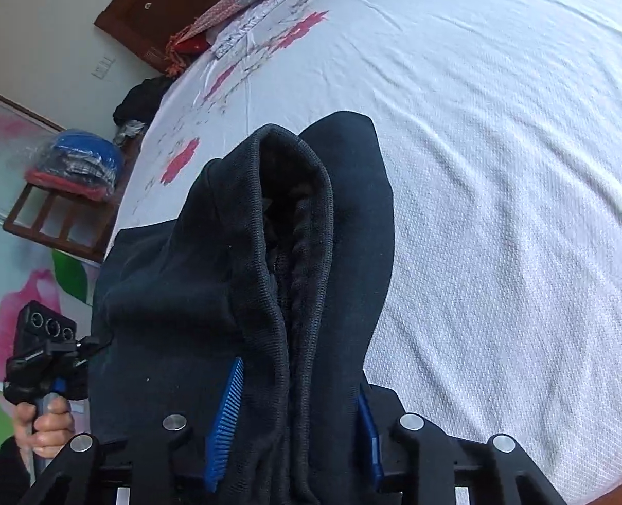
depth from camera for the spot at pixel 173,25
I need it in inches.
I'd say 50.8in.
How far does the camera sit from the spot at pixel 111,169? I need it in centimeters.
It's roughly 114.4cm from the lens.
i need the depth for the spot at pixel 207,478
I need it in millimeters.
Estimated at 57mm.
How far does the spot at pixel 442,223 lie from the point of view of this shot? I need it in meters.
Looks like 0.153m.
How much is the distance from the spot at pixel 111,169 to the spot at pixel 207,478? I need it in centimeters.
Roughly 143.1cm in a straight line.
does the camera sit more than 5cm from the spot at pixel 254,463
yes
